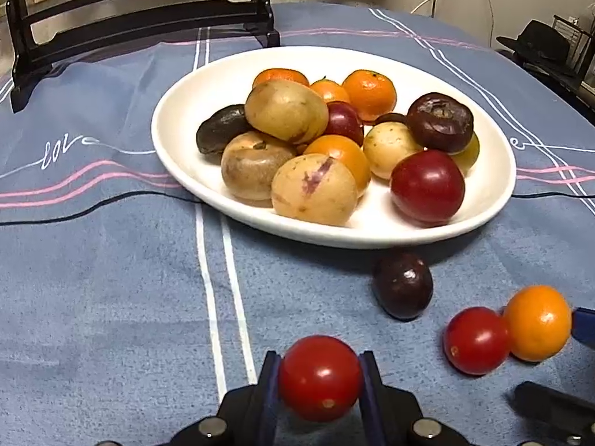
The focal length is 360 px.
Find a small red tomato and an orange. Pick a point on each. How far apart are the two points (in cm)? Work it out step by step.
Small red tomato: at (320, 386), depth ≈ 9.9 cm
Orange: at (536, 322), depth ≈ 13.9 cm
Difference in the image plane ≈ 10.0 cm
Depth difference = 13.9 - 9.9 = 4.0 cm
Straight-line distance = √(difference in the image plane² + depth difference²) = √(10.0² + 4.0²) = 10.8 cm
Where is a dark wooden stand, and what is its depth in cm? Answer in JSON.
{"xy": [133, 14], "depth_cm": 32.7}
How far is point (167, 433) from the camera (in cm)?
12.2
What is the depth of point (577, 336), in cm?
16.0
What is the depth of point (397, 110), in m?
0.280
